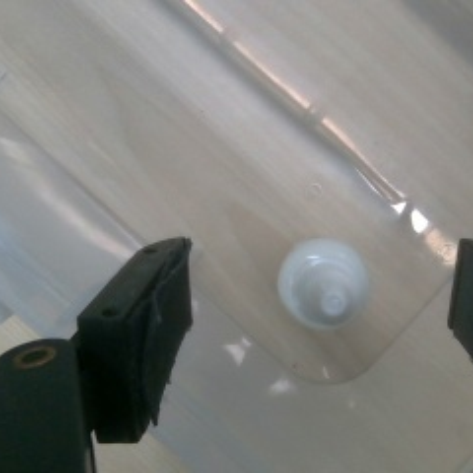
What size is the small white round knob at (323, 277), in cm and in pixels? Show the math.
True size ≈ 4.1 cm
Edge pixels: (323, 239), (323, 328)
Size in the image = 328 − 239 = 89 px
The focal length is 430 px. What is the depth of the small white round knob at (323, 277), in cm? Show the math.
Depth = focal length × true size / size in the image = 430 × 4.1 / 89 = 19.8 cm
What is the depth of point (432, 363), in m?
0.20
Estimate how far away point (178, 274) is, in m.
0.09
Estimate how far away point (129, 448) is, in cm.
19.9
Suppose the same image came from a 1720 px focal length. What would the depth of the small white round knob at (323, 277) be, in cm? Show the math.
Depth = focal length × true size / size in the image = 1720 × 4.1 / 89 = 79.2 cm
